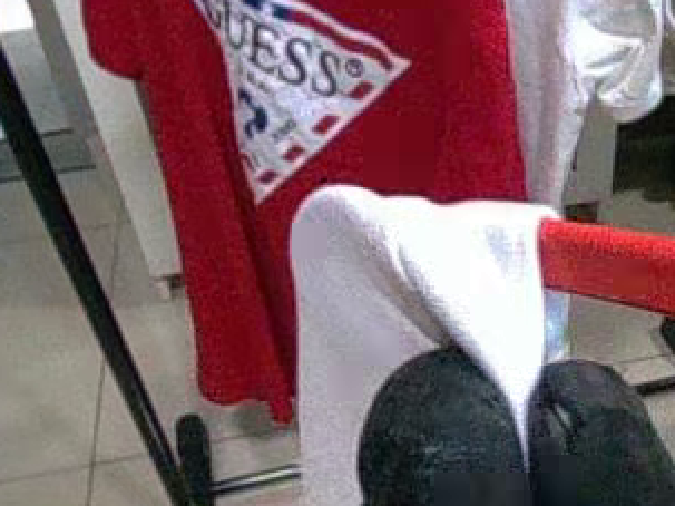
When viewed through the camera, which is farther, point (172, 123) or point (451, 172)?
point (172, 123)

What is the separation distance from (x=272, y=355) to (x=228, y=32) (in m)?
0.323

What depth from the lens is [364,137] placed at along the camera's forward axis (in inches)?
26.19

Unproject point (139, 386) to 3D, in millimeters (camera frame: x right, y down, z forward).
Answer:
(-177, 123, 840)

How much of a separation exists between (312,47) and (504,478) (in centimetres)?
60.3

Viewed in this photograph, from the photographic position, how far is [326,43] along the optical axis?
2.098ft

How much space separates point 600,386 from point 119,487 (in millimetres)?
1111

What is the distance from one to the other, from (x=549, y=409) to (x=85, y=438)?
1.182 m

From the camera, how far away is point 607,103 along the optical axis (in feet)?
2.006

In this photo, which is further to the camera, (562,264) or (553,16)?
(553,16)

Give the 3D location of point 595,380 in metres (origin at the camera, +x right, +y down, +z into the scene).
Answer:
(0.023, 0.011, 0.077)

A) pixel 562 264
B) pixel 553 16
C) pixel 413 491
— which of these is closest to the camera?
pixel 413 491

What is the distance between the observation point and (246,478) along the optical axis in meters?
1.069

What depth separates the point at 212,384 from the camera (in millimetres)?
952

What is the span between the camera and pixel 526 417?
0.254ft

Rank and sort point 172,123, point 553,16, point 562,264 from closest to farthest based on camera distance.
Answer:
point 562,264
point 553,16
point 172,123

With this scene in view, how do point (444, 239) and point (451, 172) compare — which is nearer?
point (444, 239)

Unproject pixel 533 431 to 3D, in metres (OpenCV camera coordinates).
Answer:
(0.017, 0.015, 0.076)

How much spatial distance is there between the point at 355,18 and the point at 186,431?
0.668 m

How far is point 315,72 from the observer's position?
0.659 metres

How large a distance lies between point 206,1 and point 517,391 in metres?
0.650

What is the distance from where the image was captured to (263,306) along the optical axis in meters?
0.845

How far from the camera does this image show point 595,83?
0.598 m
